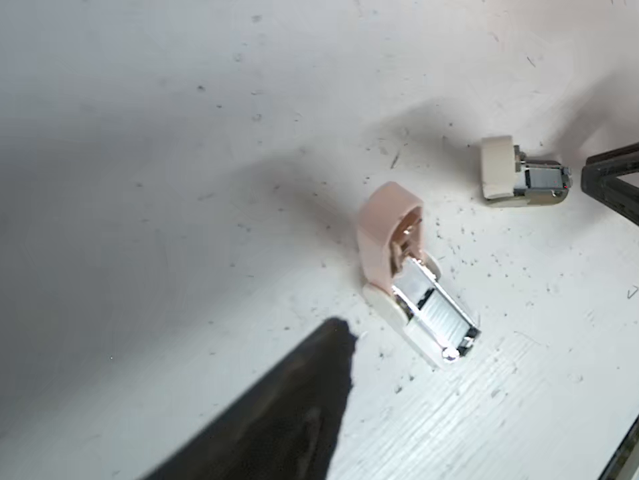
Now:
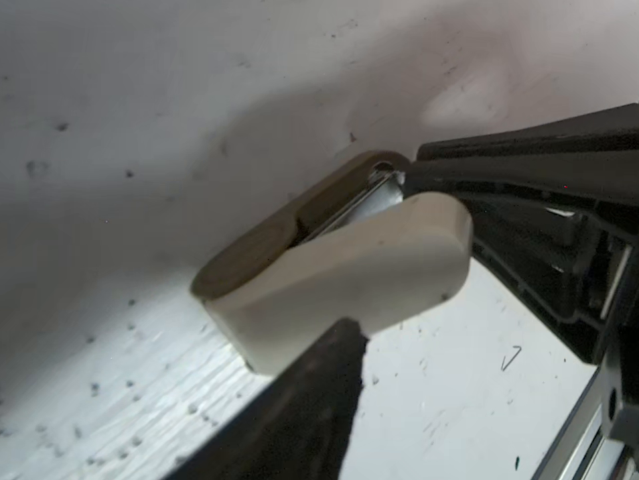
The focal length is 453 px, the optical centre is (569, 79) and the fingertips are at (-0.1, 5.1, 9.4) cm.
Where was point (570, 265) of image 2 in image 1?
out of view
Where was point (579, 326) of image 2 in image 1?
out of view
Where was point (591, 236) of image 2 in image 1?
out of view
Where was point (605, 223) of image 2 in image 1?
out of view
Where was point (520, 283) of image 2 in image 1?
out of view
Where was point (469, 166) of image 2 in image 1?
[613, 160]
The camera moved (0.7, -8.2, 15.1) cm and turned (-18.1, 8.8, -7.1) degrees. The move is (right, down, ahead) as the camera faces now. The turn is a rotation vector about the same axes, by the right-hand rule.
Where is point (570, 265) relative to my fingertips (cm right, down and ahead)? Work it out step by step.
Match in image 1: out of view, so can't triangulate
Depth by eye ≈ 14.7 cm
Right of the camera ≈ 0.0 cm
Down from the camera ≈ 5.6 cm
Offset = (right, down, depth) − fingertips = (0.0, 5.6, 14.7) − (-0.1, 5.1, 9.4) = (0.1, 0.5, 5.3) cm
Between the fingers? no
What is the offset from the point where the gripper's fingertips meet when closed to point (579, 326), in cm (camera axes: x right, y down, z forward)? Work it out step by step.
Match in image 1: out of view, so can't triangulate
Depth by eye ≈ 14.2 cm
Right of the camera ≈ 0.3 cm
Down from the camera ≈ 7.2 cm
Offset = (right, down, depth) − fingertips = (0.3, 7.2, 14.2) − (-0.1, 5.1, 9.4) = (0.4, 2.1, 4.8) cm
Between the fingers? no
